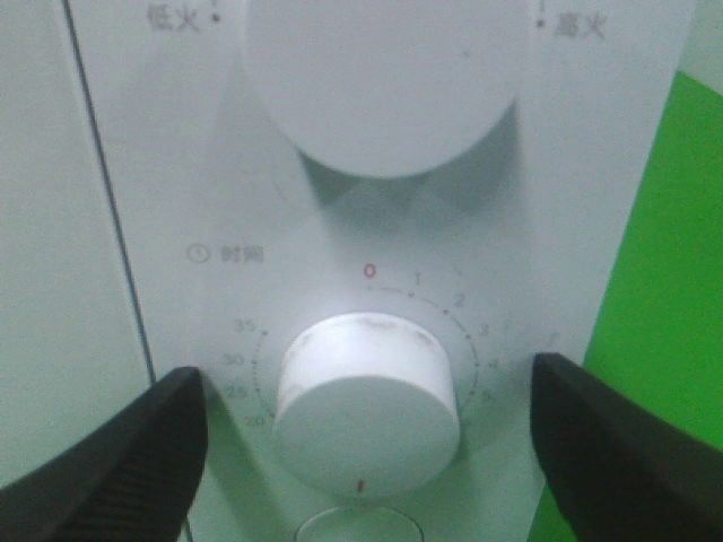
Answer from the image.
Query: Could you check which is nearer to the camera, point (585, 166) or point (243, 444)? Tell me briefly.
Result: Closer: point (585, 166)
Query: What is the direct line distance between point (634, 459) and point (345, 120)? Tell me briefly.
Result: Just about 0.065 meters.
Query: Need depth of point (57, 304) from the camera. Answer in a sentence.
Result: That's 0.111 meters.
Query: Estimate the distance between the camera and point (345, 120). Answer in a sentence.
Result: It's roughly 0.076 meters from the lens.
